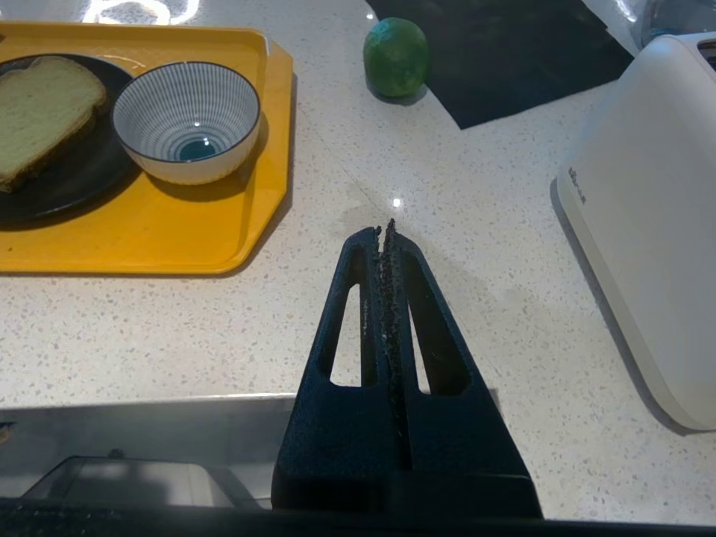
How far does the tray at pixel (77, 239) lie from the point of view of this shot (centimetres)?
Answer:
Along the camera's viewing axis, the tray at pixel (77, 239) is 37.2 centimetres out.
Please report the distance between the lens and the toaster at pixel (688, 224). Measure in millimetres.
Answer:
The camera sees the toaster at pixel (688, 224) at a depth of 290 millimetres.
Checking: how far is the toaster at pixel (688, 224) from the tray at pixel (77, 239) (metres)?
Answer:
The 3D distance between the toaster at pixel (688, 224) and the tray at pixel (77, 239) comes to 0.427 metres.
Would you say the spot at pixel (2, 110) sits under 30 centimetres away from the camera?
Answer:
no
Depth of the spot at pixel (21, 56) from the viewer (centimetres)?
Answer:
Relative to the camera, the spot at pixel (21, 56) sits at a depth of 47.2 centimetres.
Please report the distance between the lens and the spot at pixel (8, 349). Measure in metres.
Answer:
The distance between the lens and the spot at pixel (8, 349) is 0.325 metres.
